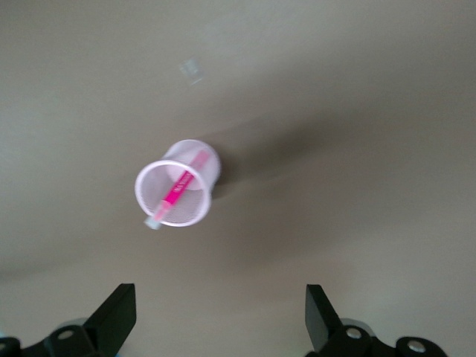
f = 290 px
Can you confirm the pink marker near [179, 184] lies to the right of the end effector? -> No.
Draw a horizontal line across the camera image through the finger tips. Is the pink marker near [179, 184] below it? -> No.
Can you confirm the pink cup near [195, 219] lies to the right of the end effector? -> No.
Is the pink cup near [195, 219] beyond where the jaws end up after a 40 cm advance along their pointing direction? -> No.
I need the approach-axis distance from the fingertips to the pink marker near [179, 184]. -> Roughly 21.7 cm.
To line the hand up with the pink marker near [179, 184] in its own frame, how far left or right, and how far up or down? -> Left 6.9 cm and up 4.0 cm.
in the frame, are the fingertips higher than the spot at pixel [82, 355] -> Yes.
